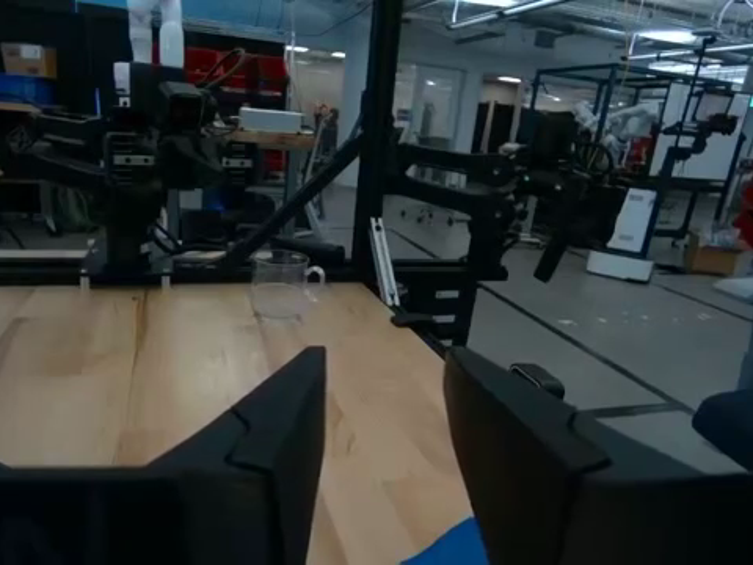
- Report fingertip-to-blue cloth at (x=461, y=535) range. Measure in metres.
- about 0.279m
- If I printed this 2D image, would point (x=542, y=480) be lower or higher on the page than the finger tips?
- lower
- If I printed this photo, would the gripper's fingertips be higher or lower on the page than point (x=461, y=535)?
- higher
